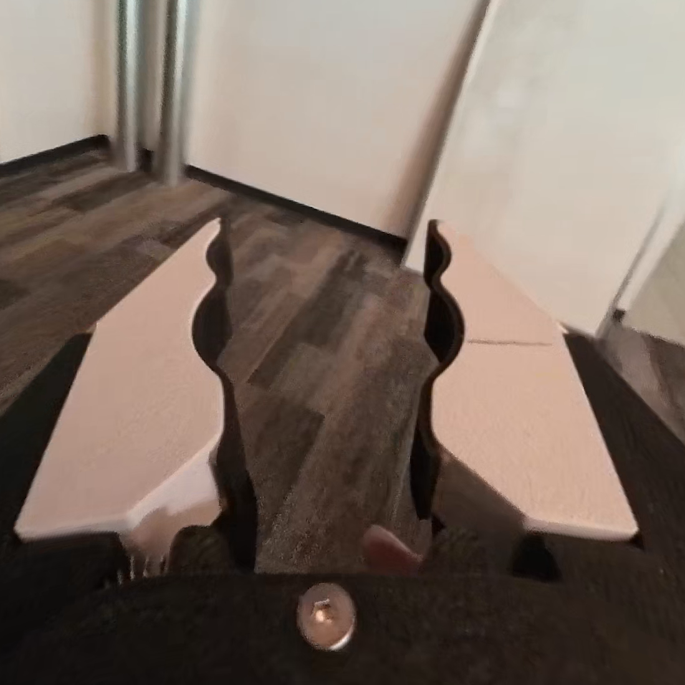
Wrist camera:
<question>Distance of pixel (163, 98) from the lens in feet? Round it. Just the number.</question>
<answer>7</answer>
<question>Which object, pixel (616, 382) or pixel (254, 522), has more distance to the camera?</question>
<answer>pixel (254, 522)</answer>
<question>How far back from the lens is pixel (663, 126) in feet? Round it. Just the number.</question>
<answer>6</answer>
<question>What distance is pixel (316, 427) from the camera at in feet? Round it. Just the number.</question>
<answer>5</answer>
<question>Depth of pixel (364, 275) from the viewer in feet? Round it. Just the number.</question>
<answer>7</answer>
